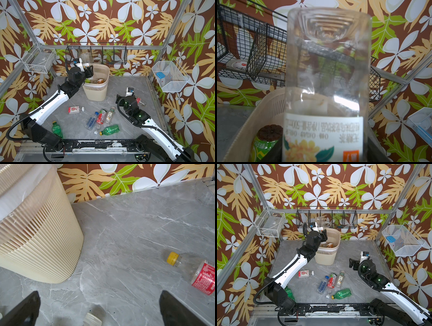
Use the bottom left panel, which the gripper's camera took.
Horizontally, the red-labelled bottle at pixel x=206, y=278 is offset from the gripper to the right.
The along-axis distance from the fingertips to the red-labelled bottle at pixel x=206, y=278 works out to 4.3in.
